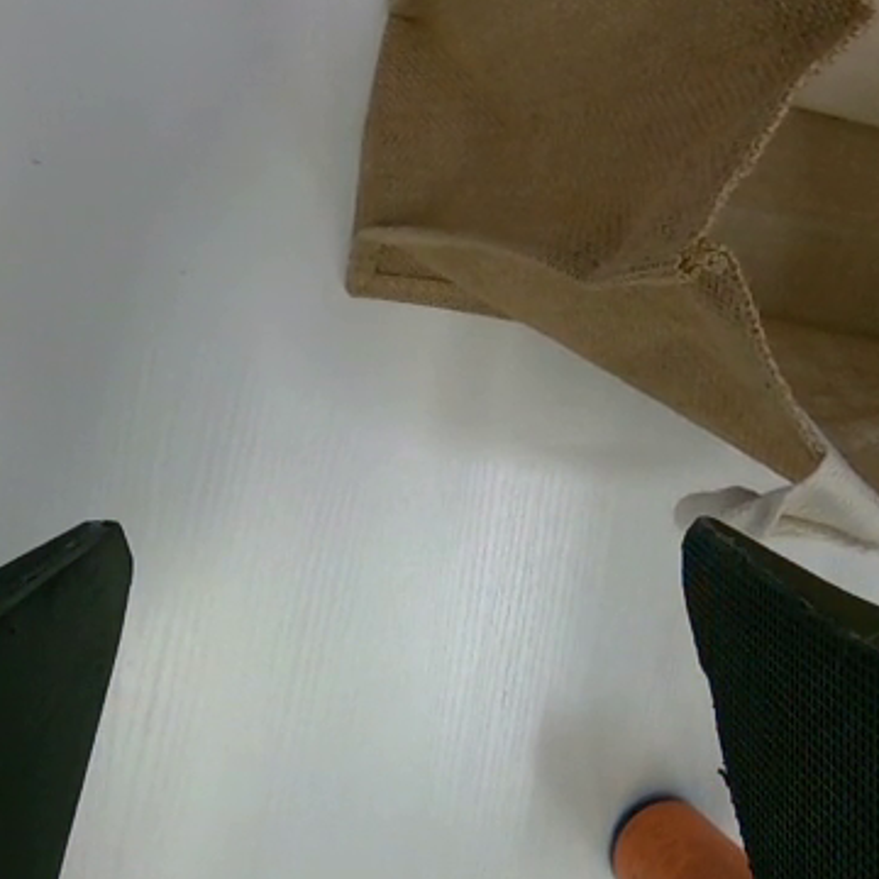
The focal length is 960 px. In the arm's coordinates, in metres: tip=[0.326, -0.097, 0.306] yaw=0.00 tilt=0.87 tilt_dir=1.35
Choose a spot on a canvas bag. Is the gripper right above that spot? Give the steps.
Canvas bag: at (592, 164)
Going straight down, the gripper lands at: (244, 444)
Offset right in the image ≈ 0.096 m
Offset up in the image ≈ 0.094 m
Image right, in the arm's axes = (cos(yaw), sin(yaw)) = (cos(0.00), sin(0.00)) = (1.000, 0.000)
Image up, in the arm's axes = (-sin(yaw), cos(yaw)) = (0.000, 1.000)
Move = offset right × image right + offset up × image up = 0.096 × (1.000, 0.000) + 0.094 × (0.000, 1.000) = (0.096, 0.094) m
Target = tip + move = (0.326, -0.097) + (0.096, 0.094) = (0.422, -0.003) m
Distance to move = √(0.096² + 0.094²) = 0.134 m
Lined up (within 0.02 m)? 0.134 ≥ 0.02, so no
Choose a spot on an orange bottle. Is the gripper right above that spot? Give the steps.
Orange bottle: at (680, 870)
Going straight down, the gripper lands at: (244, 444)
Offset right in the image ≈ 0.190 m
Offset up in the image ≈ -0.195 m
Image right, in the arm's axes = (cos(yaw), sin(yaw)) = (cos(0.00), sin(0.00)) = (1.000, 0.000)
Image up, in the arm's axes = (-sin(yaw), cos(yaw)) = (0.000, 1.000)
Move = offset right × image right + offset up × image up = 0.190 × (1.000, 0.000) + (-0.195) × (0.000, 1.000) = (0.190, -0.195) m
Target = tip + move = (0.326, -0.097) + (0.190, -0.195) = (0.516, -0.292) m
Distance to move = √(0.190² + (-0.195)²) = 0.272 m
Lined up (within 0.02 m)? 0.272 ≥ 0.02, so no
